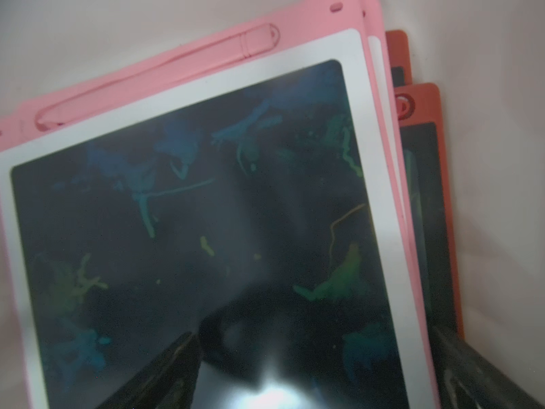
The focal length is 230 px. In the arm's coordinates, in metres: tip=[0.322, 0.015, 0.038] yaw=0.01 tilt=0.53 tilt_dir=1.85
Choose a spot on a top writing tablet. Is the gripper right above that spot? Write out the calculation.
Top writing tablet: at (186, 212)
Going straight down, the gripper lands at: (289, 339)
Error right in the picture ≈ -0.043 m
Error up in the picture ≈ 0.048 m
Picture right, in the arm's axes = (cos(yaw), sin(yaw)) = (cos(0.01), sin(0.01)) = (1.000, 0.010)
Picture up, in the arm's axes = (-sin(yaw), cos(yaw)) = (-0.010, 1.000)
Move = error right × picture right + error up × picture up = -0.043 × (1.000, 0.010) + 0.048 × (-0.010, 1.000) = (-0.043, 0.048) m
Target = tip + move = (0.322, 0.015) + (-0.043, 0.048) = (0.279, 0.063) m
Distance to move = √((-0.043)² + 0.048²) = 0.064 m
Lined up (within 0.02 m)? 0.064 ≥ 0.02, so no
